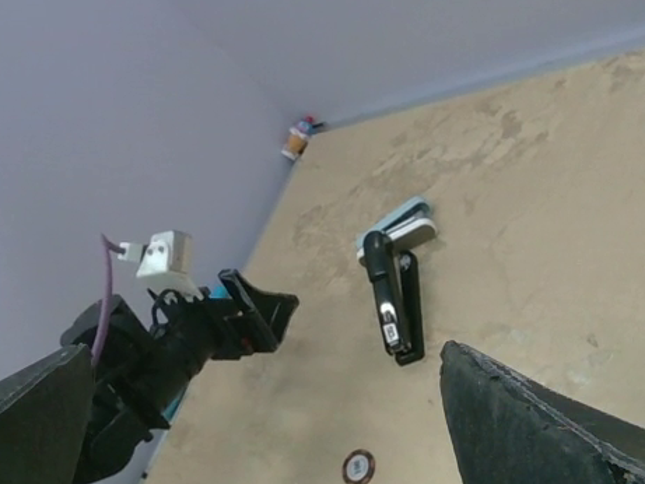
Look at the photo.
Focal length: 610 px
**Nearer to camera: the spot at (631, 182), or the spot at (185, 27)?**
The spot at (631, 182).

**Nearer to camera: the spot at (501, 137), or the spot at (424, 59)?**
The spot at (501, 137).

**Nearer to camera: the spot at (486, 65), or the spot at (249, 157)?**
The spot at (486, 65).

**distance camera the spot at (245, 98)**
106.8 centimetres.

